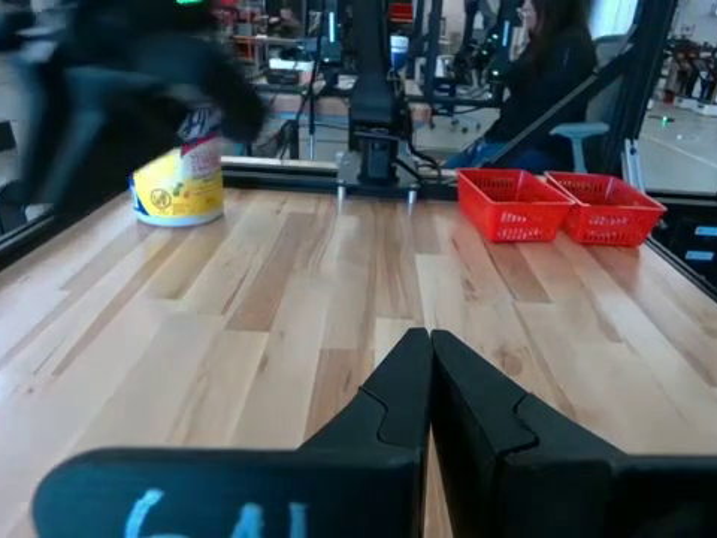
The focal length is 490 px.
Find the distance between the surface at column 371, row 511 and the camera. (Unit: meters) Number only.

0.035

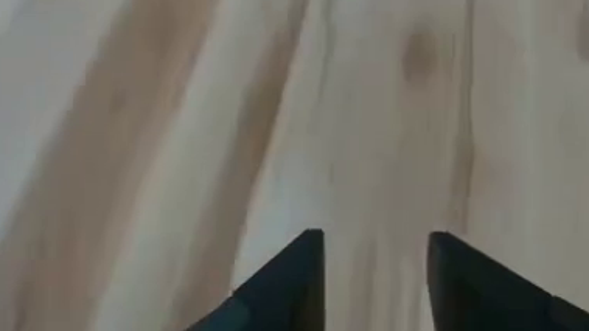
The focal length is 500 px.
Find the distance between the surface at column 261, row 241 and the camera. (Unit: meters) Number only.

0.207

